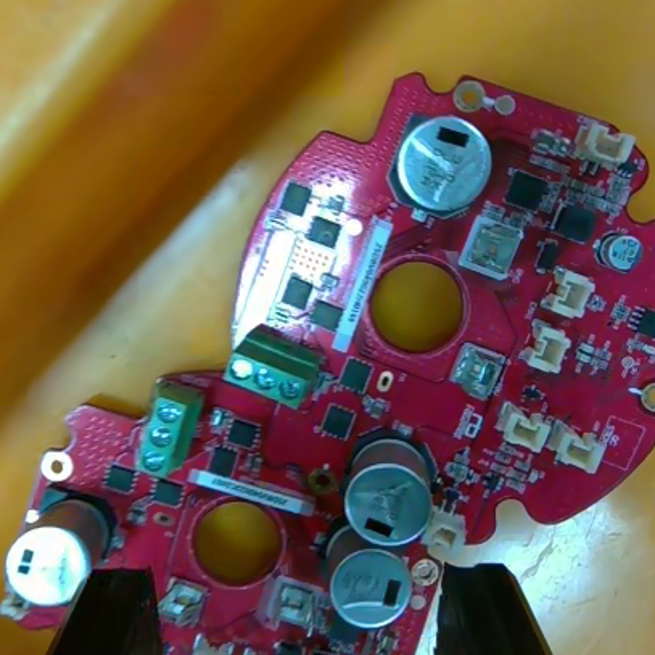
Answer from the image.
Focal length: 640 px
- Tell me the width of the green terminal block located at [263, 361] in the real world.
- Looks like 1.7 centimeters.
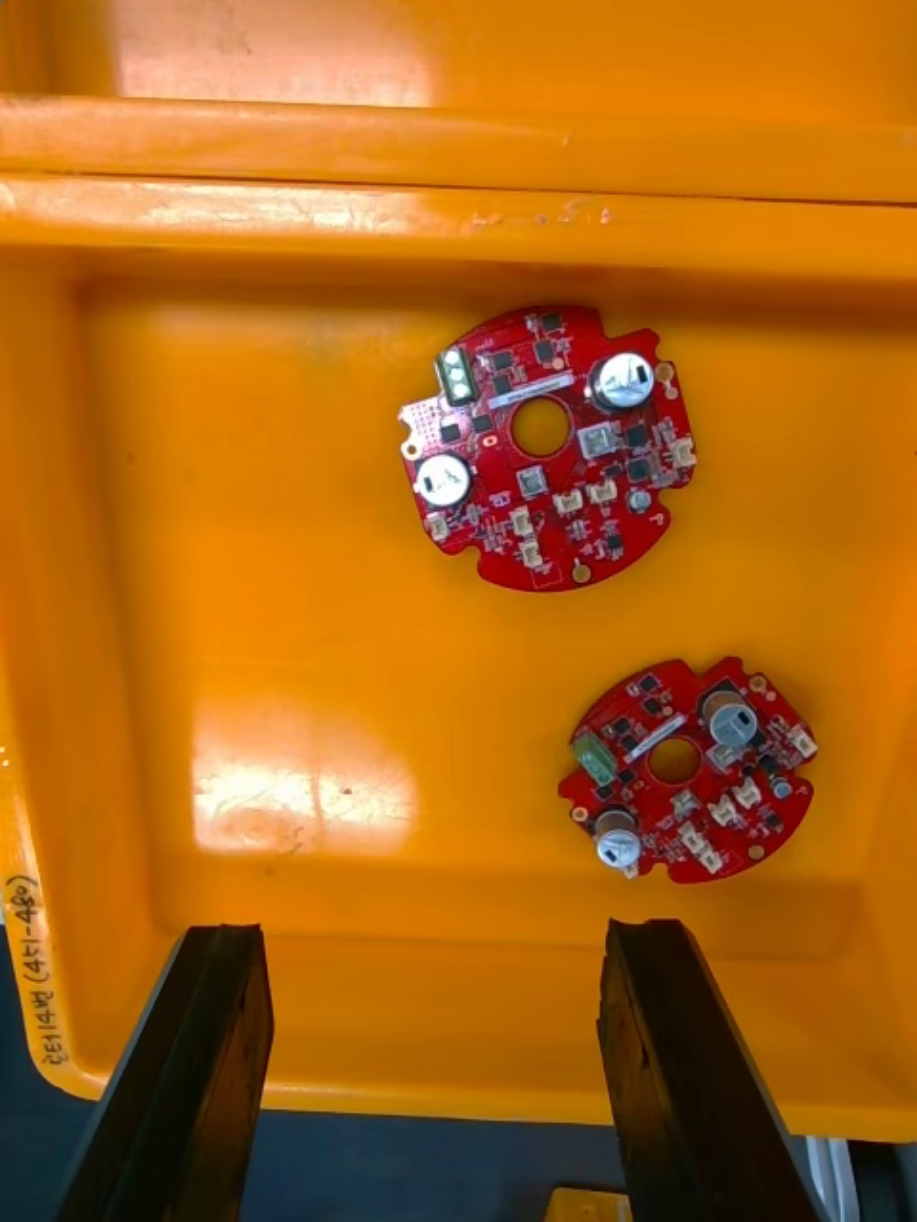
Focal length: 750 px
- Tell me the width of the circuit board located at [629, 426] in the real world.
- Looks like 9.0 centimeters.
